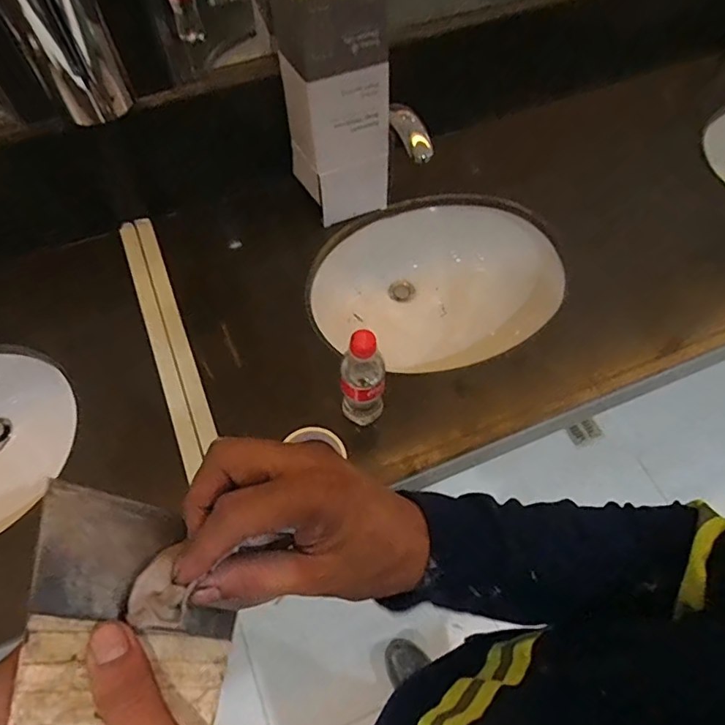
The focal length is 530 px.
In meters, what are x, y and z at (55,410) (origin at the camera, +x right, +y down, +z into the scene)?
(-0.577, 0.091, 0.986)

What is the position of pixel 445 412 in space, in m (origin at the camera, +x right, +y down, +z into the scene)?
(0.127, 0.077, 0.796)

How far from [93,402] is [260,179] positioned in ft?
1.566

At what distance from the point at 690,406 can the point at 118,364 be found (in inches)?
71.65

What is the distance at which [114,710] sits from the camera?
7.89 inches

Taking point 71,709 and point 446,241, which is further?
point 446,241

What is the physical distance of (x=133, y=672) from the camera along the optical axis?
0.688ft

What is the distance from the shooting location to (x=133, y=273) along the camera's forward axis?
2.860ft

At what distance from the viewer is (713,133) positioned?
1346 millimetres

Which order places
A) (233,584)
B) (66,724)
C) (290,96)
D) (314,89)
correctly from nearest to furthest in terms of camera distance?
(66,724)
(233,584)
(314,89)
(290,96)

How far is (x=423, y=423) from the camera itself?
811 millimetres

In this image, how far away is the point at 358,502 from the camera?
0.841 feet

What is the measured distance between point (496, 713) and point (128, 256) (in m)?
0.830

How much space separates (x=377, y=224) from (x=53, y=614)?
36.44 inches

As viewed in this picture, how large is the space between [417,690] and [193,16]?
129.3 centimetres

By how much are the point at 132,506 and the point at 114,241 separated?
0.768 metres

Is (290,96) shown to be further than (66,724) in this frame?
Yes

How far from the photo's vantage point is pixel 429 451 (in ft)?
2.405

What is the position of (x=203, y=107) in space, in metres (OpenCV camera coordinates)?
(-0.268, -0.428, 0.893)

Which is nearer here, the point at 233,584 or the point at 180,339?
the point at 233,584

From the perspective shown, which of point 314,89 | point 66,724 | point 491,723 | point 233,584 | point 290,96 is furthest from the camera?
point 290,96

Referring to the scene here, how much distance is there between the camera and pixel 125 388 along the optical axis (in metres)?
0.778

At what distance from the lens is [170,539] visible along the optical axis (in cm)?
26.2
